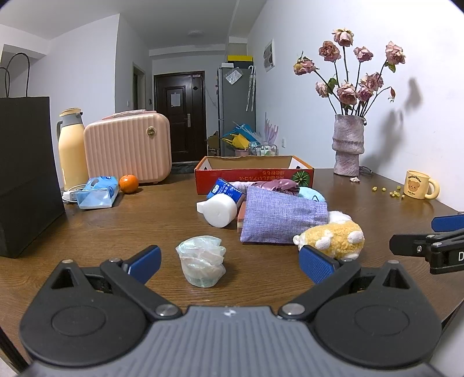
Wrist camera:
Question: Seen from the reverse side of a transparent slide of this photo, which side of the white foam roll is the tissue packet at (97, 193) on: left or right?
Answer: Right

Question: Suppose someone pokes the pink case at (128, 146) so it slides left in the picture; does it go toward the centre or away from the centre of the frame?
Answer: Away from the centre

Question: If they were exactly equal in size, which would fill more of the frame: the yellow flask or the white foam roll?
Answer: The white foam roll

Question: If we cropped this photo down to only its right half, would the pink case at (128, 146) still be in it?
Answer: No

Question: If you were moving the yellow flask instead, would you move it left or right, as the camera sees it, to put it dead centre?
Answer: Right

Question: If a curtain were drawn across the photo starting from the left edge, would the yellow flask be hidden before the centre is?
Answer: Yes

